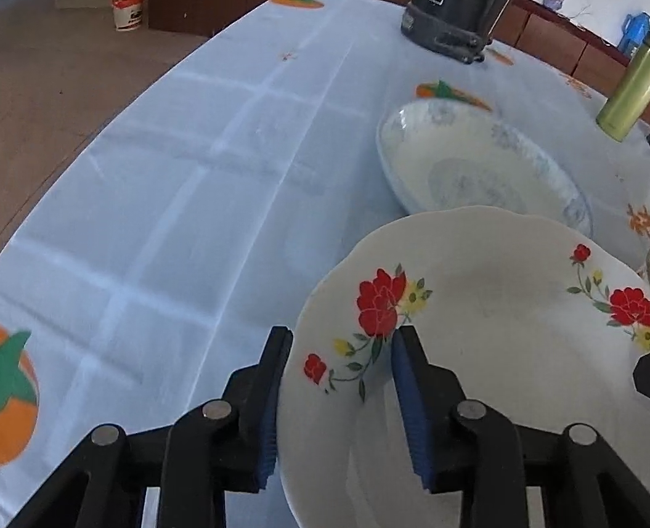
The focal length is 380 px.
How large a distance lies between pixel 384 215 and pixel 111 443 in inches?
8.03

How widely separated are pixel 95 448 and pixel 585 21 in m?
2.898

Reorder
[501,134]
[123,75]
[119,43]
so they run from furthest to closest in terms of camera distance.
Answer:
[119,43] > [123,75] > [501,134]

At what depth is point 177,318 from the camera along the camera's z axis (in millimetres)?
174

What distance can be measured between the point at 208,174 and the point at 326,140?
94mm

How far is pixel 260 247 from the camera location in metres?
0.207

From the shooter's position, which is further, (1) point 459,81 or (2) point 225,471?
(1) point 459,81

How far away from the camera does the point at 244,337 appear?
17.5 cm

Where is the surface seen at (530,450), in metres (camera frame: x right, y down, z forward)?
(0.043, 0.040, 0.065)

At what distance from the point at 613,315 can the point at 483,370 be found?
70mm

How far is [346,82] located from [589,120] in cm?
40.7

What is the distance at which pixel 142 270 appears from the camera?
7.28 inches

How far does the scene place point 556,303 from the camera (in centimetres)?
14.4

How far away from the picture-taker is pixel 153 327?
0.169 metres

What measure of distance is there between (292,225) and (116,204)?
112 millimetres

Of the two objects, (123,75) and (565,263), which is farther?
(123,75)

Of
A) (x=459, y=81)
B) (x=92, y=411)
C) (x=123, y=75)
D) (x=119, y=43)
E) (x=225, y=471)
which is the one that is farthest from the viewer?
(x=119, y=43)

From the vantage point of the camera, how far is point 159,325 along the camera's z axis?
16.9 cm

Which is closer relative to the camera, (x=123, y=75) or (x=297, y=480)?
(x=297, y=480)

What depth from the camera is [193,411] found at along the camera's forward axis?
7.8cm

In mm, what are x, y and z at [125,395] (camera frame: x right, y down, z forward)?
(-90, 60, 147)

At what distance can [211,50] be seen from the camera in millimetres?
342

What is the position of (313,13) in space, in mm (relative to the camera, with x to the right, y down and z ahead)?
(-19, -358, 460)
